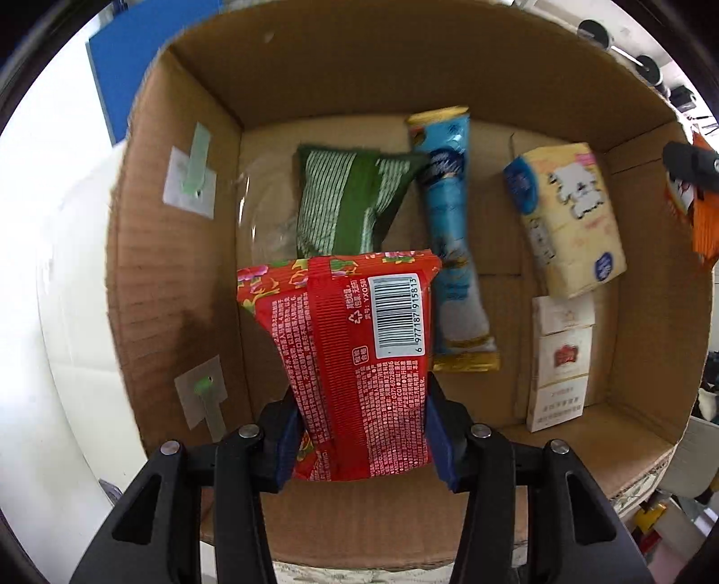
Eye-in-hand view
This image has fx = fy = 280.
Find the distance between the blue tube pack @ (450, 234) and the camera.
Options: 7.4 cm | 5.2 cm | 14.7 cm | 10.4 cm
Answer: 14.7 cm
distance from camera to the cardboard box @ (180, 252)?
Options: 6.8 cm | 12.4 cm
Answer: 12.4 cm
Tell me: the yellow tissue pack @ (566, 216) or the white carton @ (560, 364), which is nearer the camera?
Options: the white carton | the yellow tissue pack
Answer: the yellow tissue pack
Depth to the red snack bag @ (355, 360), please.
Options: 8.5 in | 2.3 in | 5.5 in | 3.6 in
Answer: 3.6 in
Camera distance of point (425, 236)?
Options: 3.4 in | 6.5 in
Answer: 6.5 in
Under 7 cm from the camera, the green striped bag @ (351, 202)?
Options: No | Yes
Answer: No
